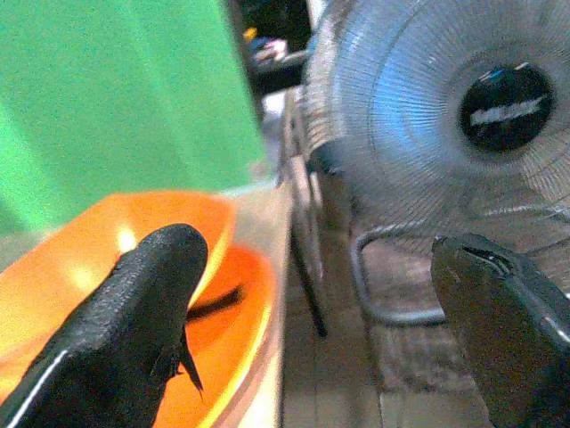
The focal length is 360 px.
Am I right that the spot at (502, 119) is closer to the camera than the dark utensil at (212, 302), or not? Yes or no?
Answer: no
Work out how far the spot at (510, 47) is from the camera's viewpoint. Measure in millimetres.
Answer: 346
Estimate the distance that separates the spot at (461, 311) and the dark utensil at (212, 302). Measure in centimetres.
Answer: 21.0
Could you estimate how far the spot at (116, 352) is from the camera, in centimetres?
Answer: 5.9
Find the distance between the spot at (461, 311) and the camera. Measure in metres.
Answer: 0.085
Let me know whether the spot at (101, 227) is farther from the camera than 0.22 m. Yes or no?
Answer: yes
